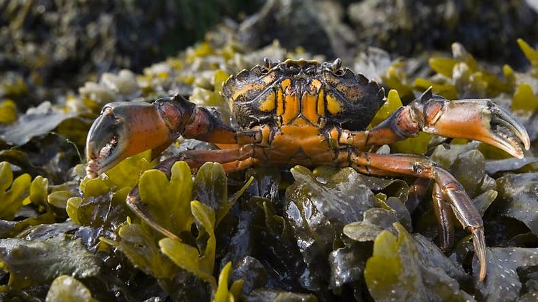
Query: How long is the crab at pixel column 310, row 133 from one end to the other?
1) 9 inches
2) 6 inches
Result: 2) 6 inches
